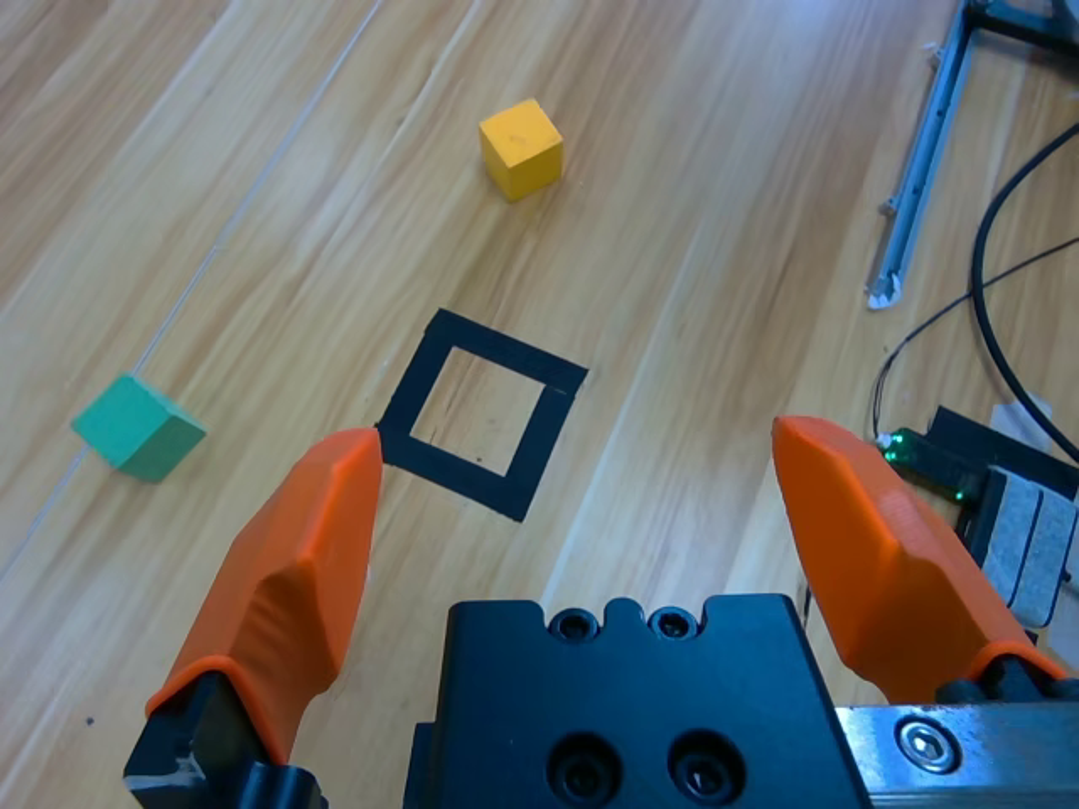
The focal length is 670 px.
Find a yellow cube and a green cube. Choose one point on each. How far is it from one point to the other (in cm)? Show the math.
Yellow cube: pixel (518, 139), depth ≈ 40.9 cm
Green cube: pixel (132, 425), depth ≈ 35.4 cm
Offset in the image plane ≈ 27.1 cm
Depth offset = 40.9 - 35.4 = 5.5 cm
Straight-line distance = √(offset in the image plane² + depth offset²) = √(27.1² + 5.5²) = 27.7 cm
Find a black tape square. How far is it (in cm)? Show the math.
Pixel: (508, 492)
Edges: (402, 380), (554, 446)
Apparent size = √((554 - 402)² + (446 - 380)²) = 166 px
Real size ≈ 10.0 cm
Distance from the camera = focal length · real size / apparent size = 670 · 10.0 / 166 = 40.4 cm
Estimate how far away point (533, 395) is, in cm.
40.1
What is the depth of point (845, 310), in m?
0.417
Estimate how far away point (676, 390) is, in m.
0.401
